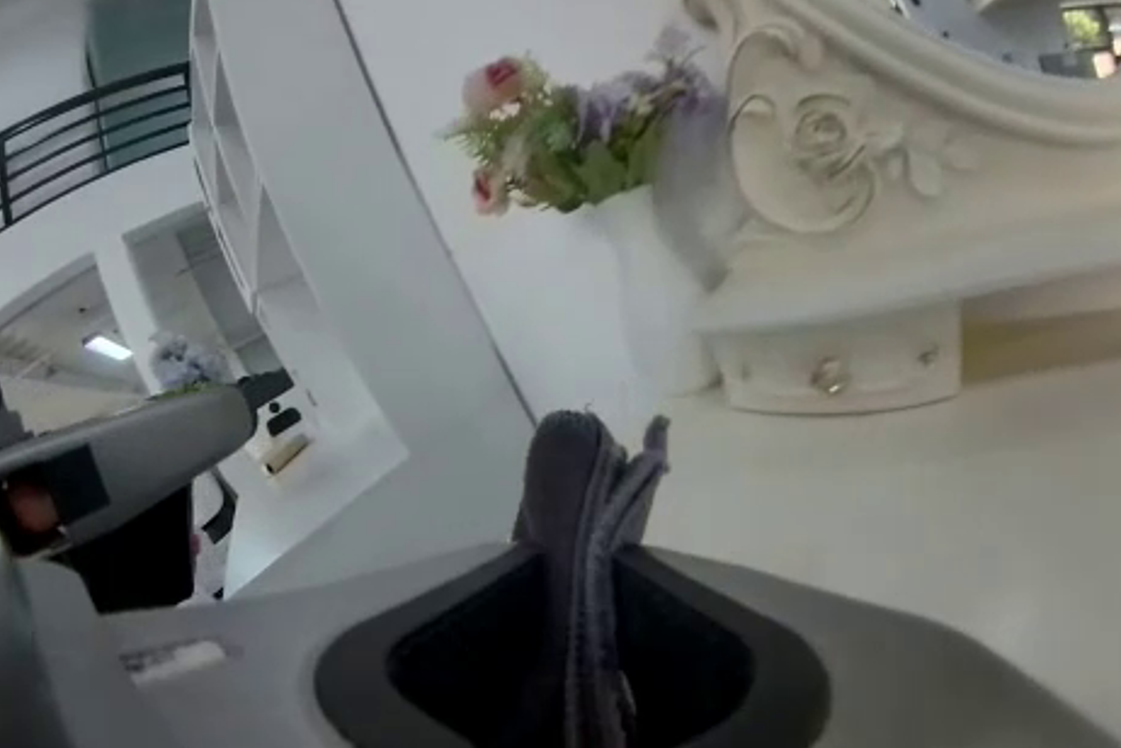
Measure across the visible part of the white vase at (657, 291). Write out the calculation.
Actual size ≈ 7.3 cm
Edges: (622, 301), (697, 282)
Size in pixels = √((697 − 622)² + (301 − 282)²) = 77 px
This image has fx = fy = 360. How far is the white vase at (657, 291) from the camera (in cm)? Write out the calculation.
Distance = focal length × actual size ÷ size in pixels = 360 × 7.3 ÷ 77 = 34.1 cm
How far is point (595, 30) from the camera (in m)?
0.321
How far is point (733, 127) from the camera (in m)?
0.275
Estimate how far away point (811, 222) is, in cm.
27.8
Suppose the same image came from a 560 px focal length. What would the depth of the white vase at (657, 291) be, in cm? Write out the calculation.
Distance = focal length × actual size ÷ size in pixels = 560 × 7.3 ÷ 77 = 53.1 cm
